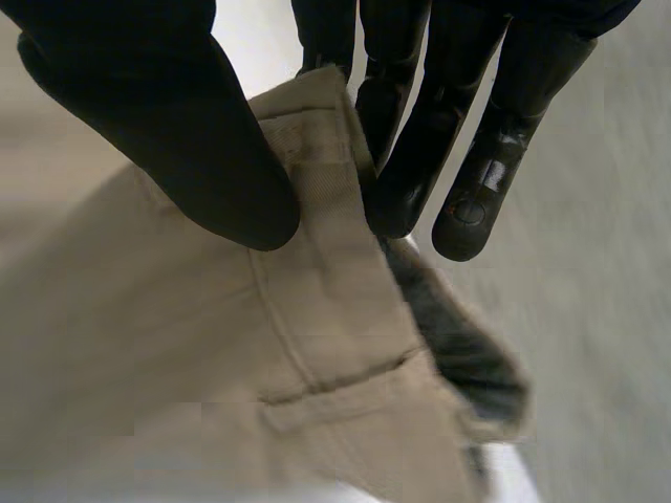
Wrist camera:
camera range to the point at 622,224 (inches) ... 21.6
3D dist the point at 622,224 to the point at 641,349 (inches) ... 6.5
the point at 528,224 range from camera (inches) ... 24.3
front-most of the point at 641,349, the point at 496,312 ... point at 641,349
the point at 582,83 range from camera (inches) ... 22.9
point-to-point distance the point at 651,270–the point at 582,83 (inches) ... 10.8
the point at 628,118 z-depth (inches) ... 21.6
